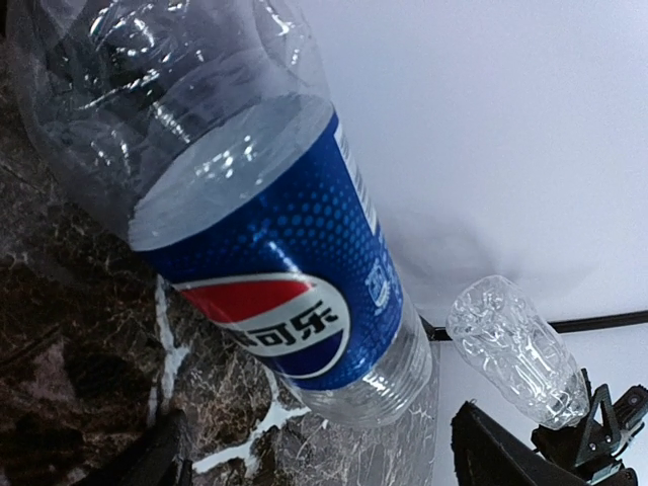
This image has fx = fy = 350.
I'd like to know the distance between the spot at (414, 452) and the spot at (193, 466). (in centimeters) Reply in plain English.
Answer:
Taking depth into account, the spot at (414, 452) and the spot at (193, 466) are 47.4 centimeters apart.
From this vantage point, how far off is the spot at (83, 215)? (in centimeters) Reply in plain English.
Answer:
Relative to the camera, the spot at (83, 215) sits at a depth of 7.5 centimeters.
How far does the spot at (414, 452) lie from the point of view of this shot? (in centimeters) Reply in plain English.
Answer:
Seen from the camera, the spot at (414, 452) lies at a depth of 45.4 centimeters.
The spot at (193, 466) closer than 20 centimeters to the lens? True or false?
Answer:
true
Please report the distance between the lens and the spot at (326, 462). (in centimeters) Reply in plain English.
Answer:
The distance from the camera to the spot at (326, 462) is 18.6 centimeters.
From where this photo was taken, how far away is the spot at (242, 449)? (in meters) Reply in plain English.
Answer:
The estimated depth of the spot at (242, 449) from the camera is 0.121 meters.
